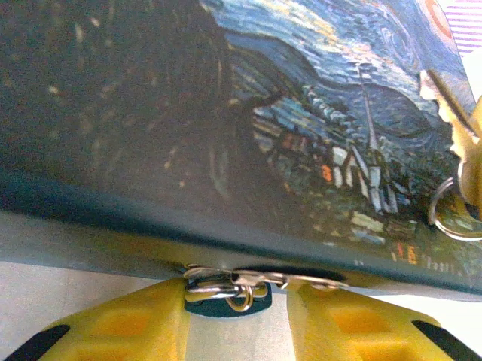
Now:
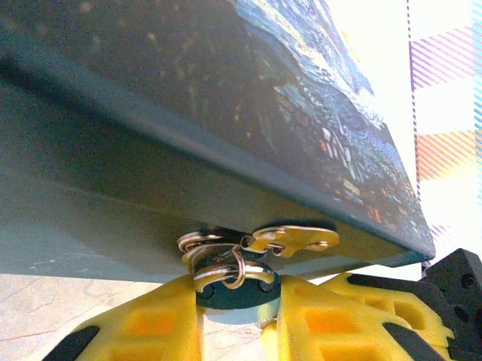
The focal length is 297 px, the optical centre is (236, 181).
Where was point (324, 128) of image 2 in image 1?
moved
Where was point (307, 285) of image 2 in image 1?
moved
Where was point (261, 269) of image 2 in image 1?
moved
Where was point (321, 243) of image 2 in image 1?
moved
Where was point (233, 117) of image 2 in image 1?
moved
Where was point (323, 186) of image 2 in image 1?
moved
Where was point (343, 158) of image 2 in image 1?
moved
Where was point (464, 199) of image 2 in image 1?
out of view
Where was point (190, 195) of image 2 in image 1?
moved
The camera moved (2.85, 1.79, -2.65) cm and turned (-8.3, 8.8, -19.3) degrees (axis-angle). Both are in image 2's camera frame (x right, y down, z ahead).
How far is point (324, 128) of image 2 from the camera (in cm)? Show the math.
Same point in image 1: it moved, so can't triangulate
Estimated depth ≈ 6.9 cm
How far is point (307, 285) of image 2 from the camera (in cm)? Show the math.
Same point in image 1: it moved, so can't triangulate
Estimated depth ≈ 8.2 cm
